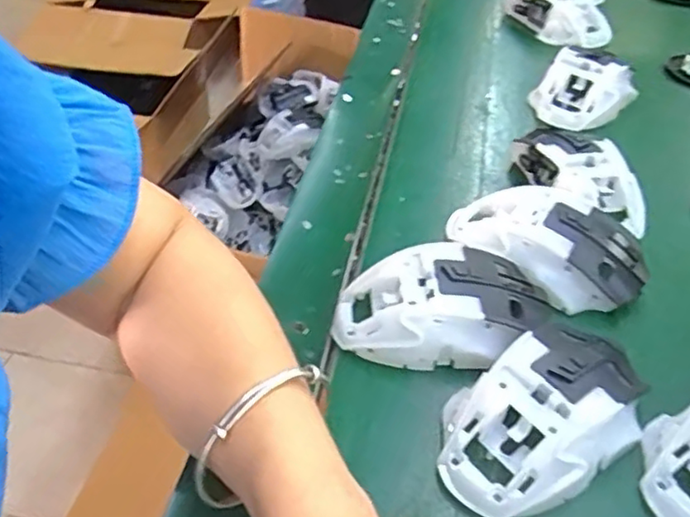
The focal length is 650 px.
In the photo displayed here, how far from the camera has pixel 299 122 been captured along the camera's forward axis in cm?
96.5

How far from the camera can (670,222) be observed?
450 millimetres

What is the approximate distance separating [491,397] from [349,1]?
1.075 metres

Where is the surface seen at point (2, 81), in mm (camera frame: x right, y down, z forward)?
(-114, -59, 211)

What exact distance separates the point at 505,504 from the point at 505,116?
1.110 ft

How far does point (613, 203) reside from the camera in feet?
1.413

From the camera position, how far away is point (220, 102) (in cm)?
180.7

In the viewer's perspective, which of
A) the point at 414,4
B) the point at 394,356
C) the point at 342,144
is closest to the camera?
the point at 394,356

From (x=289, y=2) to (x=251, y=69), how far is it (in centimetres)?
36.2

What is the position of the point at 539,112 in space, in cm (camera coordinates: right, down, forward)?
(15.8, -11.8, 52.9)

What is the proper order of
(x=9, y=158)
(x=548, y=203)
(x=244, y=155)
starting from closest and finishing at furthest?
(x=9, y=158) < (x=548, y=203) < (x=244, y=155)

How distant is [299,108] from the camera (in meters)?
1.010

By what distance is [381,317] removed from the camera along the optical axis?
0.346 metres

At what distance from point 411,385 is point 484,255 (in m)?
0.091

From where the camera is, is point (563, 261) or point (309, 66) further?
point (309, 66)

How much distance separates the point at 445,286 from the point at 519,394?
0.071 metres

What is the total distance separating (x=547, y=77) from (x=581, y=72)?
27 millimetres

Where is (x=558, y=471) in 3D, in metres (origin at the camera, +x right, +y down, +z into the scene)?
(0.092, 0.091, 0.282)

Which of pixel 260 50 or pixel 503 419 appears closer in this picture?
pixel 503 419

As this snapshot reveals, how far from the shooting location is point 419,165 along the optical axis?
493 mm

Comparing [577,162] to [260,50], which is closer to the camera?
[577,162]

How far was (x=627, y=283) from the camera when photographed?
37.4 centimetres

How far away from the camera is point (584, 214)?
393 mm
